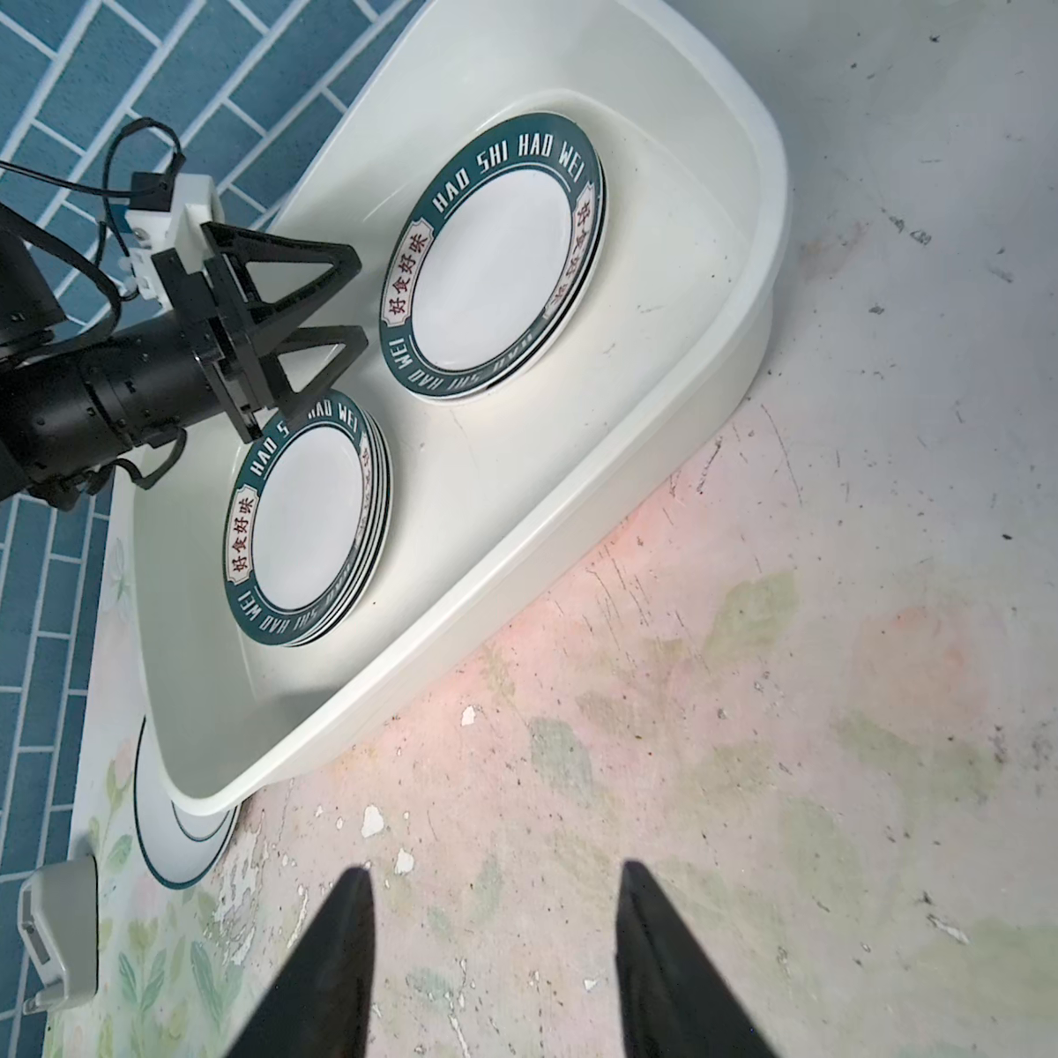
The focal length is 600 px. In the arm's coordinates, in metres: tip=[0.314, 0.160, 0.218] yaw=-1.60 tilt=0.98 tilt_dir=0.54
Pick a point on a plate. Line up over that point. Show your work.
Plate: pixel (495, 251)
Where the gripper would land: (786, 805)
Error right in the picture ≈ -0.126 m
Error up in the picture ≈ 0.320 m
Picture right, in the arm's axes = (cos(yaw), sin(yaw)) = (cos(-1.60), sin(-1.60)) = (-0.029, -1.000)
Picture up, in the arm's axes = (-sin(yaw), cos(yaw)) = (1.000, -0.029)
Move = error right × picture right + error up × picture up = -0.126 × (-0.029, -1.000) + 0.320 × (1.000, -0.029) = (0.324, 0.117) m
New position = tip + move = (0.314, 0.160) + (0.324, 0.117) = (0.638, 0.277) m
Length of the move = √(0.324² + 0.117²) = 0.344 m
Lined up before moving (within 0.02 m)? 0.344 ≥ 0.02, so no
